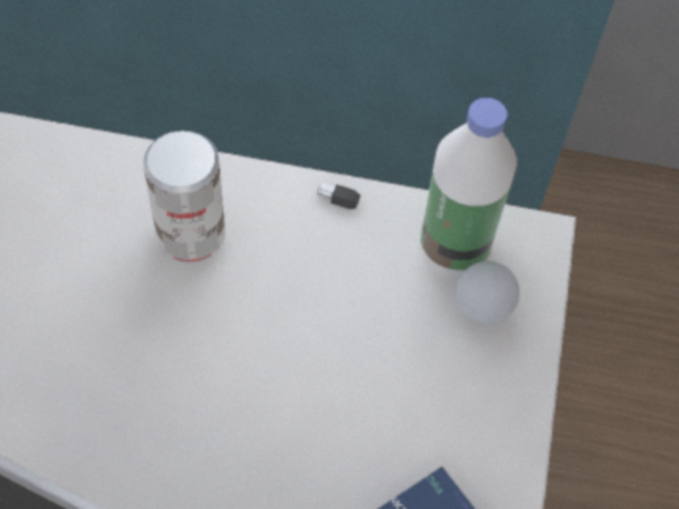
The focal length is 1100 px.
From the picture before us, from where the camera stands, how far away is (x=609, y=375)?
203.2 centimetres

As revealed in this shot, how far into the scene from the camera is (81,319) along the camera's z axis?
3.285ft

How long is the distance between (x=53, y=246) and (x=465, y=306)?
39.3 centimetres

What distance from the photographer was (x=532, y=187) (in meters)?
1.499

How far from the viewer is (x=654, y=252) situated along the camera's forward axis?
7.139ft

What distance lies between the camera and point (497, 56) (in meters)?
1.302

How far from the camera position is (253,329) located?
1.004 m

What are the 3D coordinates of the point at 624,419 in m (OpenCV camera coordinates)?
(0.509, 0.296, 1.986)

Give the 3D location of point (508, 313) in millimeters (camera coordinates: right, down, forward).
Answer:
(150, 52, 987)

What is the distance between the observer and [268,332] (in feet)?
3.290

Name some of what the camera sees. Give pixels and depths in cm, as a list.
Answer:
- plug (340, 195): 106.8 cm

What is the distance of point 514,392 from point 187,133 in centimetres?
36.8

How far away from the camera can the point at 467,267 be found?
1026 millimetres
